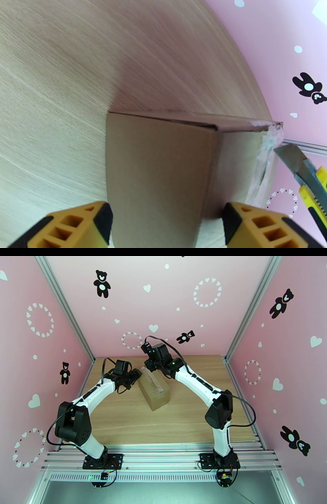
When the spot at pixel [141, 27] and the box near [160, 171] are compared by camera distance, the farther is the spot at pixel [141, 27].
Out of the spot at pixel [237, 16] and the spot at pixel [150, 239], closest to the camera is the spot at pixel [150, 239].
Measured from the camera, the spot at pixel [223, 83] sits behind the spot at pixel [75, 125] by 16.8 cm.
The scene depth at the spot at pixel [131, 12] is 20.2 cm.
The spot at pixel [189, 35] appears at a camera distance of 27.5 cm.
The vector from the box near [160, 171] to the spot at pixel [150, 239] has a length of 6.7 cm.
